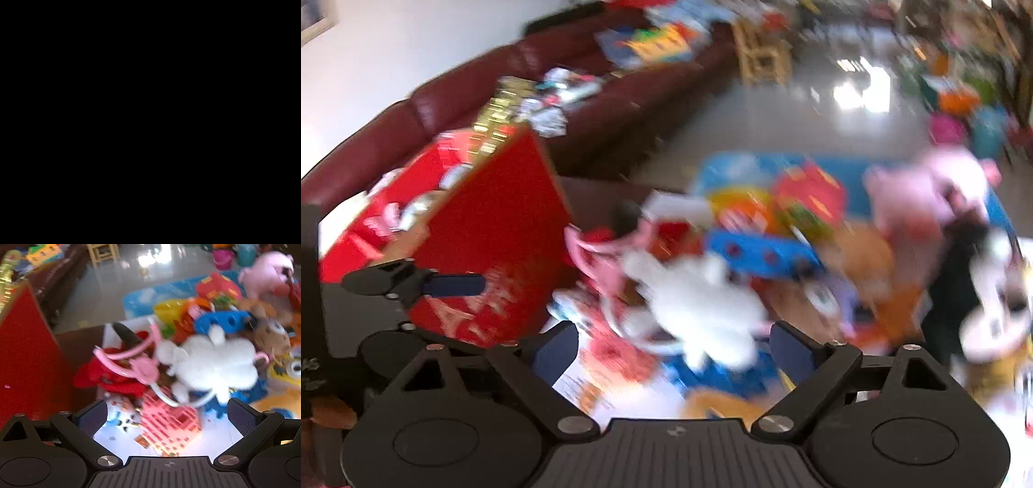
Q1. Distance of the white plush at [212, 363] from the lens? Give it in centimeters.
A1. 27.4 cm

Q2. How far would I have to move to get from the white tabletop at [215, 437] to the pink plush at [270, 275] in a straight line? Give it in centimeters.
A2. 37.0 cm

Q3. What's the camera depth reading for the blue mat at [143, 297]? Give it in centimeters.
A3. 59.2 cm

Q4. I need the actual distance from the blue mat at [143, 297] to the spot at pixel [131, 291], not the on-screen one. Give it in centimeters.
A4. 125.9 cm

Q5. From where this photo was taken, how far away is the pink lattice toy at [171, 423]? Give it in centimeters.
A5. 24.9 cm

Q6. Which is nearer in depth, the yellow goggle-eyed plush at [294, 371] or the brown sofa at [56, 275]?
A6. The yellow goggle-eyed plush

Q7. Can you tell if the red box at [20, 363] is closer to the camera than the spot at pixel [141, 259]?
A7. Yep

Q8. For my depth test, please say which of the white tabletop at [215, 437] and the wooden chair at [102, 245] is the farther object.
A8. The wooden chair

